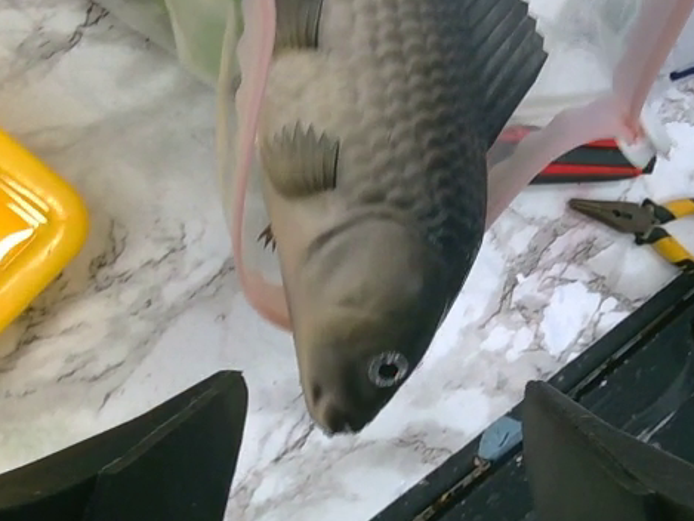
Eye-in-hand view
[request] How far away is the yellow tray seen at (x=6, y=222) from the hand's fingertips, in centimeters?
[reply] 21.3
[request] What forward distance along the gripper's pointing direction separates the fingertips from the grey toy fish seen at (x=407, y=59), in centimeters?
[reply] 4.4
